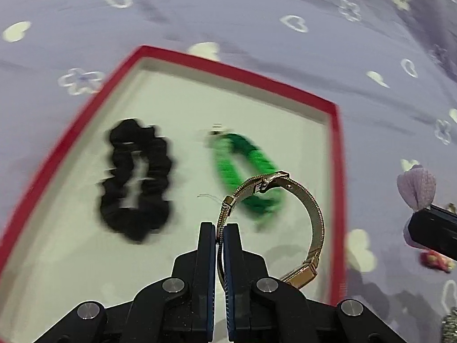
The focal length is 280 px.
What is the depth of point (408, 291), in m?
0.179
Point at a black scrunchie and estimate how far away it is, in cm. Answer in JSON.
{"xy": [129, 136], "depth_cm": 19.7}
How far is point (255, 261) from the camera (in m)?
0.093
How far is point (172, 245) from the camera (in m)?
0.177
